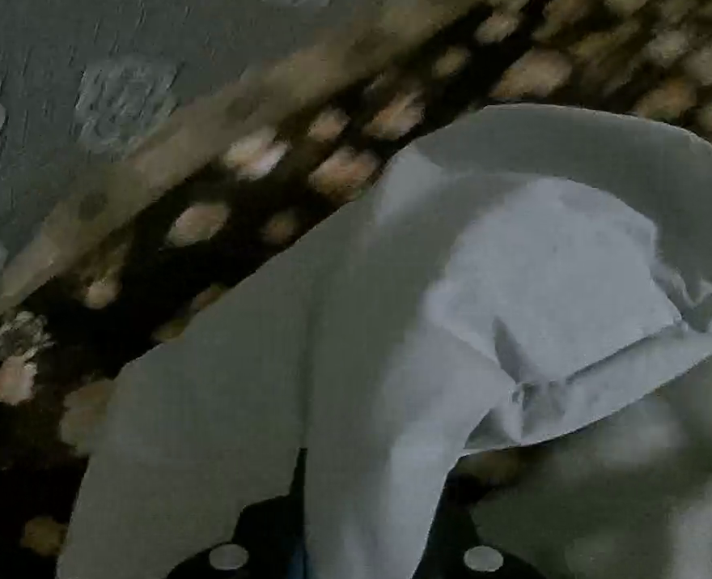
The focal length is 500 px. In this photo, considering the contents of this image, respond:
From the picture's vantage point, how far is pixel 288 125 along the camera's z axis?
33.7 cm

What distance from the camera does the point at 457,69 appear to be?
36.4cm

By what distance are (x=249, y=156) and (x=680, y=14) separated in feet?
1.609

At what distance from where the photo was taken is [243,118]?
34.4cm

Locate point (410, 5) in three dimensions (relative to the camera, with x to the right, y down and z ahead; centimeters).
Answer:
(5.2, -26.9, 41.6)

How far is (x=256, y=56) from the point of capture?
1.267ft

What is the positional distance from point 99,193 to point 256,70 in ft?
0.515

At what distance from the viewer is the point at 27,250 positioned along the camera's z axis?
30.7cm

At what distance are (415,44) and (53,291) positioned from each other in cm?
33.3

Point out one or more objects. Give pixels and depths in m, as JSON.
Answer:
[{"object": "grey medallion-patterned cover", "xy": [46, 28], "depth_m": 0.288}]

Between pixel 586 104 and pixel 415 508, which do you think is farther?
pixel 586 104

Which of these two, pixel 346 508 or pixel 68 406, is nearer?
pixel 346 508

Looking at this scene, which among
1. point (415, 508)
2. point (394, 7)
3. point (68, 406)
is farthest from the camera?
point (394, 7)

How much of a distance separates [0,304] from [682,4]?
2.367 ft

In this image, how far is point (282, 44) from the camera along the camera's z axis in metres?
0.395

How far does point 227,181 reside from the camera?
0.313 m

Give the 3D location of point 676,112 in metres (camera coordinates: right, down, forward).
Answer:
(0.266, -0.155, 0.338)

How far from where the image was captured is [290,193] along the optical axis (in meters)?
0.304
